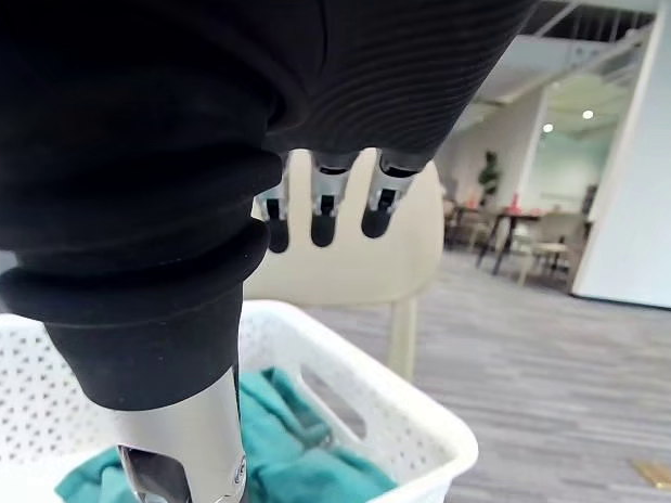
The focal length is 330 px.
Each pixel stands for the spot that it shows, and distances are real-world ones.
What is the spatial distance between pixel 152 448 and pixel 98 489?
22.1 centimetres

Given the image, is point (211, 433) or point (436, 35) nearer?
point (436, 35)

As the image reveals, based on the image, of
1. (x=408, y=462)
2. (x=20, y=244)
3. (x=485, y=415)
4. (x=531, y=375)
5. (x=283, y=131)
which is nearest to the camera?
(x=20, y=244)

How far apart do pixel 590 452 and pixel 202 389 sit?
1.299 metres

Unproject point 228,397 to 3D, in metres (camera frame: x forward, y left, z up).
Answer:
(0.090, 0.030, -0.041)

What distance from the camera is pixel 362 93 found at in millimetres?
72

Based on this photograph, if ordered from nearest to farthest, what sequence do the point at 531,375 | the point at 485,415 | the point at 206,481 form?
the point at 206,481, the point at 485,415, the point at 531,375

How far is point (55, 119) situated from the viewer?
0.139 feet

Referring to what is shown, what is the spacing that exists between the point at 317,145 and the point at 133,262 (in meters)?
0.050

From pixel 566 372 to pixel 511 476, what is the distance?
2.605 feet

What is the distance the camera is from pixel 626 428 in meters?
1.077

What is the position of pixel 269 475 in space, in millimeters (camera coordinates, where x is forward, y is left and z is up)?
(217, 45, -153)

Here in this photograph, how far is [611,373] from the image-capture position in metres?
1.453

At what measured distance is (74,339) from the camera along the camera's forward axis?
0.063 meters

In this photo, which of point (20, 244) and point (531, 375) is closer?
point (20, 244)

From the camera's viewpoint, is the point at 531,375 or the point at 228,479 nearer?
the point at 228,479

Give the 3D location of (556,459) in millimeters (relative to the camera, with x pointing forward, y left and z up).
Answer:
(912, -625, -588)

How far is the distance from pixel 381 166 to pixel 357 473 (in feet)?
0.678

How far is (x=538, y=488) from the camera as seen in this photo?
31.72 inches

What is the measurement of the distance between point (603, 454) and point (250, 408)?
1186mm

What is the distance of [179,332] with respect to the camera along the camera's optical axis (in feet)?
0.227

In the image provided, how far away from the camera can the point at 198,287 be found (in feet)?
0.202

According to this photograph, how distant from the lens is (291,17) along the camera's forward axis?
5.0 centimetres
